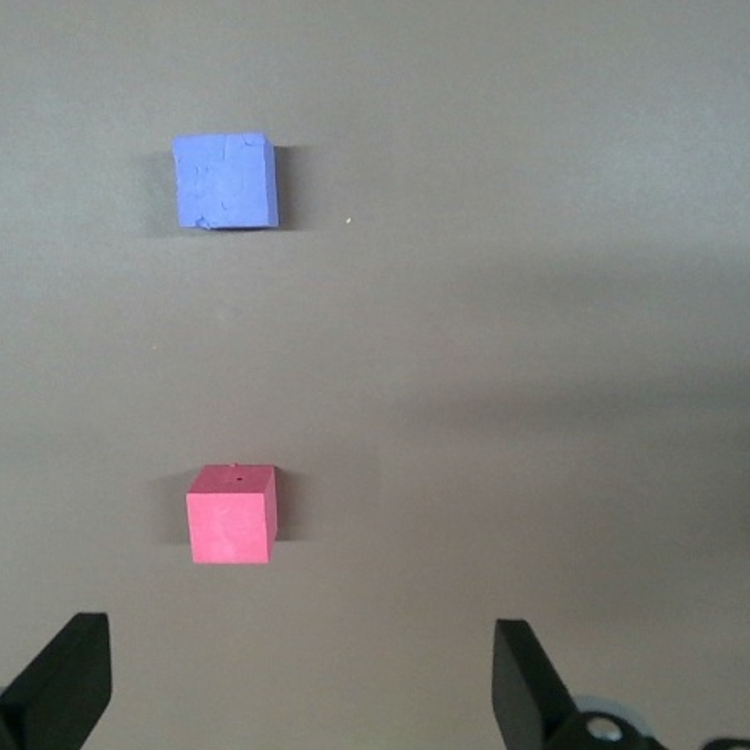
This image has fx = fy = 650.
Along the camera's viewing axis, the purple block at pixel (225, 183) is 432 mm out.
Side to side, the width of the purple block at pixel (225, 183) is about 66 mm.
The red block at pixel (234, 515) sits 495 mm from the camera.
